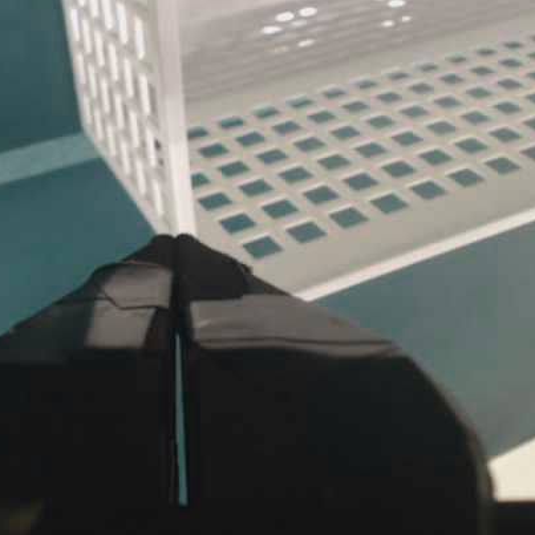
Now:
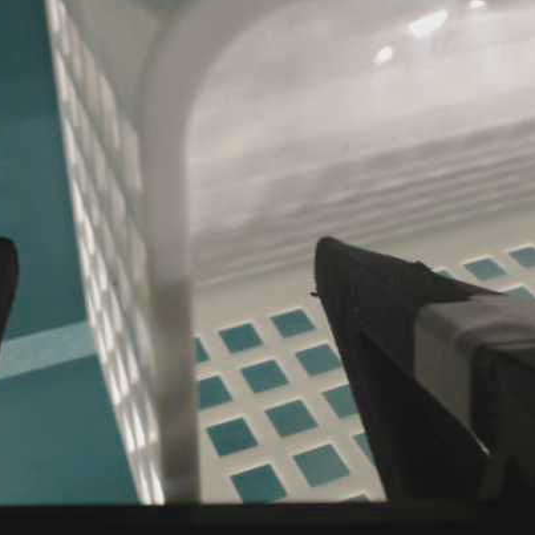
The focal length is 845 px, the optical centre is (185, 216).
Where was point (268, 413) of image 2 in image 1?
[217, 170]
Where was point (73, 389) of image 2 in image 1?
[72, 191]
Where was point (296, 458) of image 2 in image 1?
[238, 194]
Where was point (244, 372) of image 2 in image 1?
[198, 150]
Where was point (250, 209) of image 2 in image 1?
[194, 43]
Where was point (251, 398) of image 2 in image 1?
[204, 163]
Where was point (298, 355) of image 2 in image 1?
[234, 138]
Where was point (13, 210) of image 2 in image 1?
[26, 42]
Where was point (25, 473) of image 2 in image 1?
[38, 261]
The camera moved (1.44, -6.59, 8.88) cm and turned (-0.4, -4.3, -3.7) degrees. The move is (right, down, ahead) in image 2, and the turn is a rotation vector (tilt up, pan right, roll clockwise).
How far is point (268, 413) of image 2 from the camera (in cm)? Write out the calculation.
Match in image 1: (217, 170)
Lens distortion: small
With the camera's turn undone = (217, 170) rotated by (0.4, 4.3, 3.7) degrees = (284, 168)
Disparity in y = 168 - 413 = -245 px
Pixels from centre = 168 - 216 = -48 px
Depth = (focal length · move down - pixels from centre · move ahead) / disparity = (845 · (-6.59) - (-48) · 8.88) / (-245) = (-5568.55 - (-426.24)) / (-245) = -5142.31 / (-245) = 21.0 cm
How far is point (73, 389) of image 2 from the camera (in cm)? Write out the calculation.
Match in image 1: (72, 191)
Lens distortion: small
With the camera's turn undone = (72, 191) rotated by (0.4, 4.3, 3.7) degrees = (138, 180)
Disparity in y = 180 - 389 = -209 px
Pixels from centre = 180 - 216 = -36 px
Depth = (focal length · move down - pixels from centre · move ahead) / disparity = (845 · (-6.59) - (-36) · 8.88) / (-209) = (-5568.55 - (-319.68)) / (-209) = -5248.87 / (-209) = 25.1 cm
